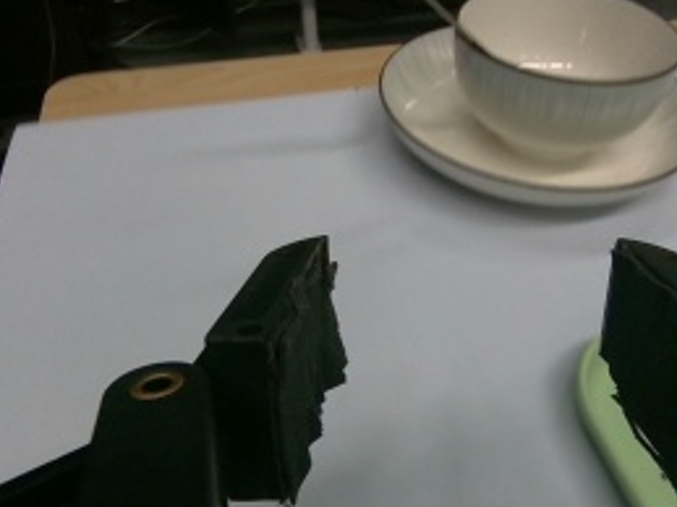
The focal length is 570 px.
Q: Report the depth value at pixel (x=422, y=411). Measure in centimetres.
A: 21.0
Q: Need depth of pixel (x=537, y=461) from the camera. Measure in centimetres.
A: 19.2
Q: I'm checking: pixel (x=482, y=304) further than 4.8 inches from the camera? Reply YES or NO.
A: YES
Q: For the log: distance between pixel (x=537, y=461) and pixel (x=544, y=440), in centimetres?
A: 0.9
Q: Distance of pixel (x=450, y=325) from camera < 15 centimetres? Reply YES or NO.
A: NO
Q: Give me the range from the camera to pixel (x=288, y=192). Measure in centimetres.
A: 30.5
